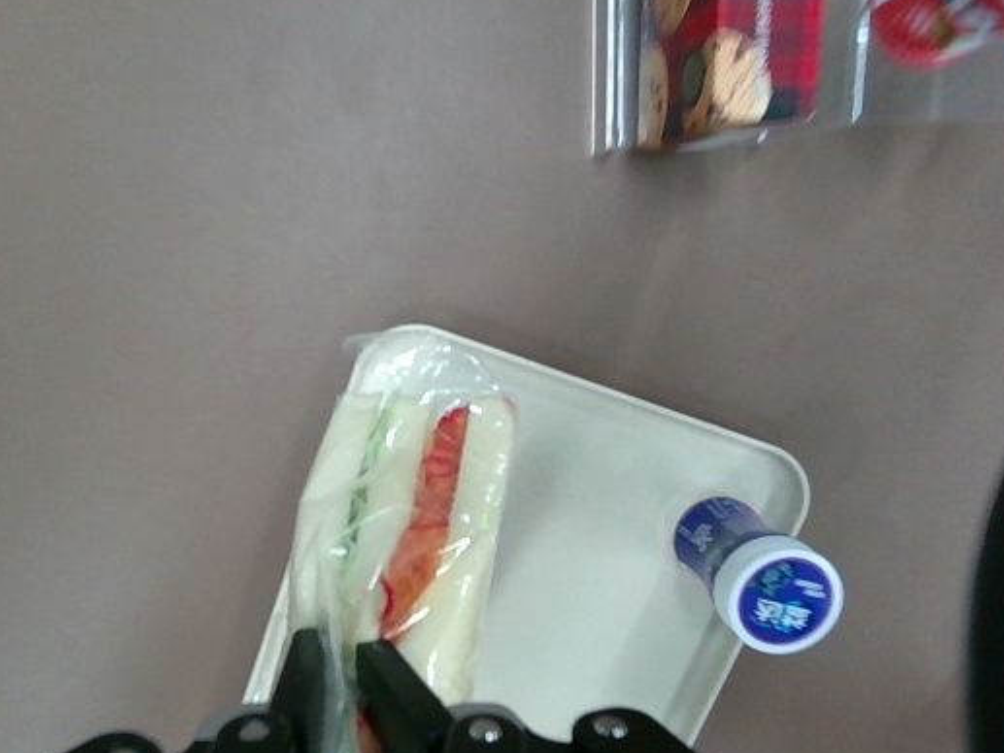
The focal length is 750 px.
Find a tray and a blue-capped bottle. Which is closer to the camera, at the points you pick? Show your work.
Tray: at (601, 622), depth ≈ 44.6 cm
Blue-capped bottle: at (777, 592), depth ≈ 35.3 cm
Compare the depths: 35.3 < 44.6
Closer: blue-capped bottle
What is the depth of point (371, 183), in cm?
39.3
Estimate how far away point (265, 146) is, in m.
0.389
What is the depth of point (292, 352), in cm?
41.3
